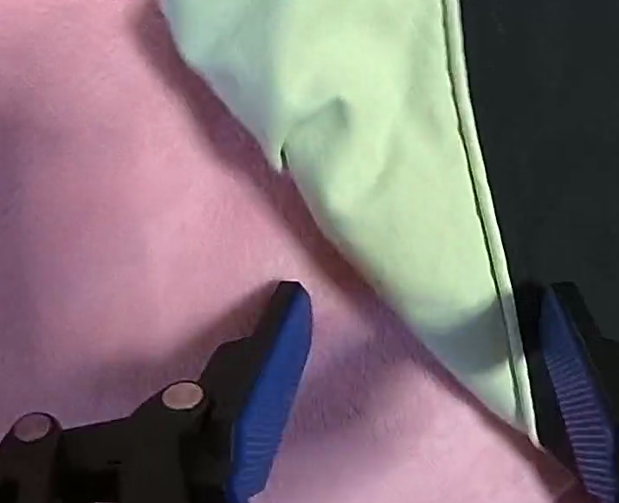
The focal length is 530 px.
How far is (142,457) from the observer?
0.073 metres

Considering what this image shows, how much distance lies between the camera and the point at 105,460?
2.93 inches

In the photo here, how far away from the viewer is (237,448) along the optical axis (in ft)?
0.255

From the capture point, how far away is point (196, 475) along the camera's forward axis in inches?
2.83

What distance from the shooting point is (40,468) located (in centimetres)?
7.1

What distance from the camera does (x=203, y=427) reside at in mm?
82
